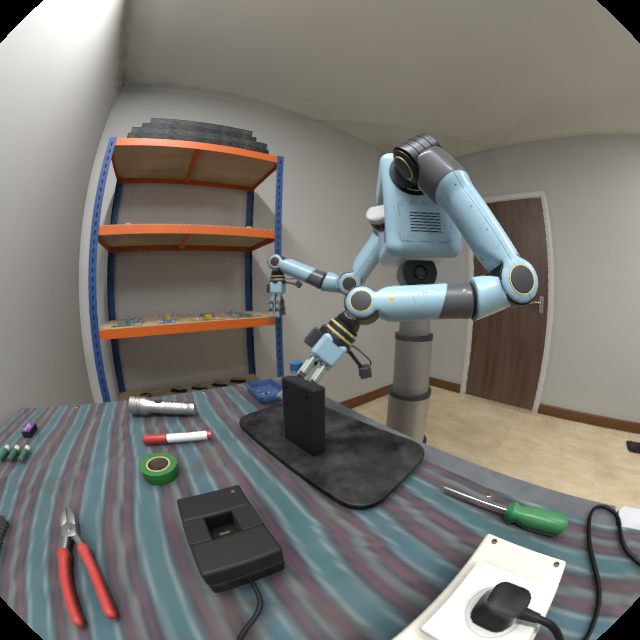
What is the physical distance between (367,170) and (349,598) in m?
2.661

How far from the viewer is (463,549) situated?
6.45 inches

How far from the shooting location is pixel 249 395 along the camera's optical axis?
2.072 ft

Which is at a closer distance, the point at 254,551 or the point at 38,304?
the point at 254,551

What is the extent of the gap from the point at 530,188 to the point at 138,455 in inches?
116.63

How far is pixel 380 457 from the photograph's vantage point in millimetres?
351

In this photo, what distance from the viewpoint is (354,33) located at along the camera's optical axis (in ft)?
2.530

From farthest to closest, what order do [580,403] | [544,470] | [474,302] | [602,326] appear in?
[580,403] → [602,326] → [544,470] → [474,302]

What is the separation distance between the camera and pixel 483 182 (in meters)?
1.950

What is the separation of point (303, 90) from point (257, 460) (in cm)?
215.6

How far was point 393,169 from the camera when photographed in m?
0.542

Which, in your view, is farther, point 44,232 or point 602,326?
point 602,326

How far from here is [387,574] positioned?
0.154 meters

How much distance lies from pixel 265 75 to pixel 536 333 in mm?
2993

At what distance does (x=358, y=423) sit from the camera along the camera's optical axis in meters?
0.467

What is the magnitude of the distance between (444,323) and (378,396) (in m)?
1.064

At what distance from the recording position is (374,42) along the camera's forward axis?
0.830m

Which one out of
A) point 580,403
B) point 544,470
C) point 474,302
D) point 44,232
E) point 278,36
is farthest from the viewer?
point 580,403

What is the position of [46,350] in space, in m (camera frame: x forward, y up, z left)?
(0.558, -0.116, 1.036)

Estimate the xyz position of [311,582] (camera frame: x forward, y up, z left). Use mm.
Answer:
(150, -250, 8)

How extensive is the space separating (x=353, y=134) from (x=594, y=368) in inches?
120.31

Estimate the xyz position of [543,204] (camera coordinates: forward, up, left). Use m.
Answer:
(1.489, 1.035, -2.002)

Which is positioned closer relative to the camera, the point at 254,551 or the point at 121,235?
the point at 254,551
